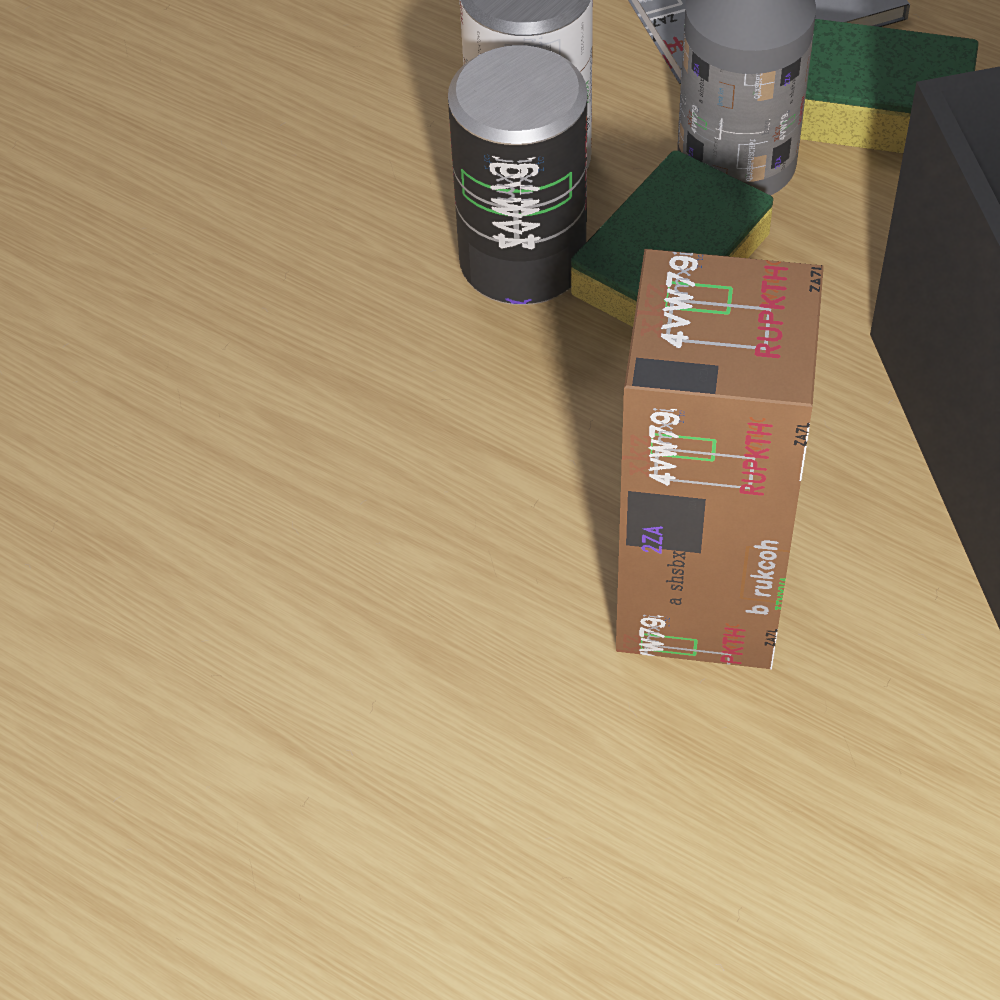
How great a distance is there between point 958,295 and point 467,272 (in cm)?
26.6

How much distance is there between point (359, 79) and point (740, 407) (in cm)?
46.1

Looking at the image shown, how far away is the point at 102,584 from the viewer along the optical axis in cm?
93.8

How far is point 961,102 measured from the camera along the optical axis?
87.7 cm

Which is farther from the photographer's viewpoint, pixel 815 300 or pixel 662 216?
pixel 662 216

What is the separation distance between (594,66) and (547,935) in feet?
1.706

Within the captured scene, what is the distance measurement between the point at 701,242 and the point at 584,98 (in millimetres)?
109

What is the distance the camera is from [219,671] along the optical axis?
90.8cm

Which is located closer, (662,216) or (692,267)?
(692,267)

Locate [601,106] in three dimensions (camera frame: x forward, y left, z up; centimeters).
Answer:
(111.1, -5.6, 21.8)

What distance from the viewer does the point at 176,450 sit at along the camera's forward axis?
3.221 feet

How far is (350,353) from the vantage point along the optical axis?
1014mm

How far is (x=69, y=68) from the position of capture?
44.95 inches

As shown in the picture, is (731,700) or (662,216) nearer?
(731,700)

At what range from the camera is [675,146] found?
1.091 metres

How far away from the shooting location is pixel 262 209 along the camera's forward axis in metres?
1.073

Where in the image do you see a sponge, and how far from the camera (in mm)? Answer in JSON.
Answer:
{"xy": [873, 81], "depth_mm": 1064}

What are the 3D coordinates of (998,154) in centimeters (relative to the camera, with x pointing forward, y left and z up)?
(91.0, -22.6, 15.6)
